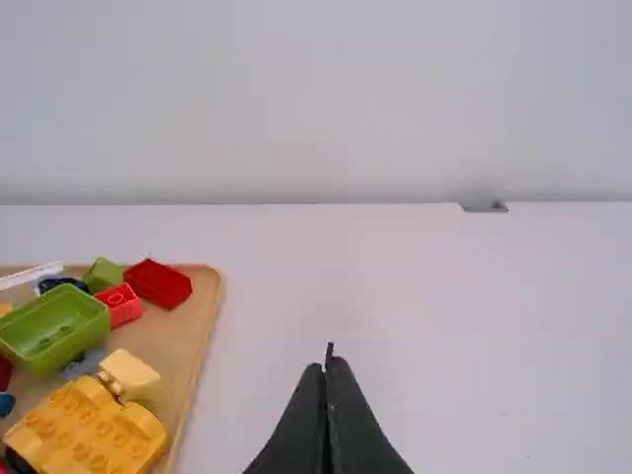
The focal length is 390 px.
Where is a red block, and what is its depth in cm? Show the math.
Pixel: (154, 281)
Endpoints: (148, 300), (165, 266)
Size in the image = √((165 - 148)² + (300 - 266)²) = 38 px
Physical size ≈ 3.9 cm
Depth = focal length · physical size / size in the image = 390 · 3.9 / 38 = 40.0 cm
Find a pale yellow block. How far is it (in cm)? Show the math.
Pixel: (130, 379)
Endpoints: (103, 360), (160, 399)
Size in the image = √((160 - 103)² + (399 - 360)²) = 69 px
Physical size ≈ 5.2 cm
Depth = focal length · physical size / size in the image = 390 · 5.2 / 69 = 29.4 cm
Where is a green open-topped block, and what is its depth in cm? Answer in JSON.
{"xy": [57, 325], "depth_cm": 31.4}
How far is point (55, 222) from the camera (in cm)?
51.7
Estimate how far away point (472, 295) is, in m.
0.401
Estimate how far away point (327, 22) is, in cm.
47.0
